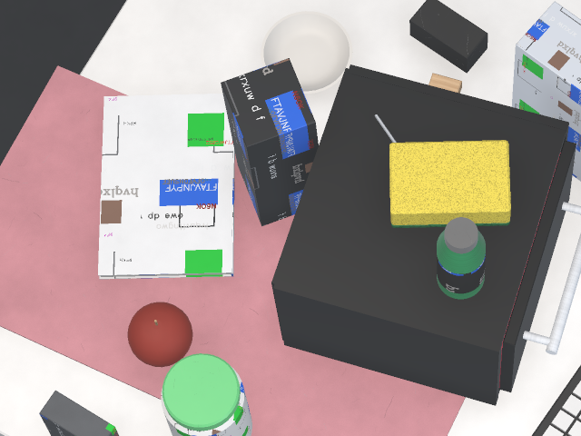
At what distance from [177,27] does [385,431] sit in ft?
1.643

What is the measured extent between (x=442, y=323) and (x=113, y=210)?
41.1cm

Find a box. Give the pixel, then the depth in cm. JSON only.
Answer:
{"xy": [271, 137], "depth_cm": 221.4}

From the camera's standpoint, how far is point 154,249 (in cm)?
238.3

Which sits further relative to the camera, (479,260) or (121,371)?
(121,371)

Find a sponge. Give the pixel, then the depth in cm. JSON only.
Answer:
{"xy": [449, 183], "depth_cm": 218.5}

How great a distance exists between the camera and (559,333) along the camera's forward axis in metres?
2.244

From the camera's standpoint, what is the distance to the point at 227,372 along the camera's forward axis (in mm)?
2209

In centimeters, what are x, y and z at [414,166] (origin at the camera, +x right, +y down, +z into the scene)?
(11.6, -4.8, 219.4)

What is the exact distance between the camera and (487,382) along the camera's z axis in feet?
7.388

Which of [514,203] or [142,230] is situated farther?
[142,230]

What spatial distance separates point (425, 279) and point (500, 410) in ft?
0.645

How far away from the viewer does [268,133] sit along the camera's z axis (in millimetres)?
2216

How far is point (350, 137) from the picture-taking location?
2.250m

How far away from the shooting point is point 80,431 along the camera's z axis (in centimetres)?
223.7

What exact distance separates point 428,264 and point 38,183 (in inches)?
18.24

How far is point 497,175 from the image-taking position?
2.185 meters

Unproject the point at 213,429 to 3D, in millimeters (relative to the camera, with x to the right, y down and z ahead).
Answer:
(-72, 199, 2206)
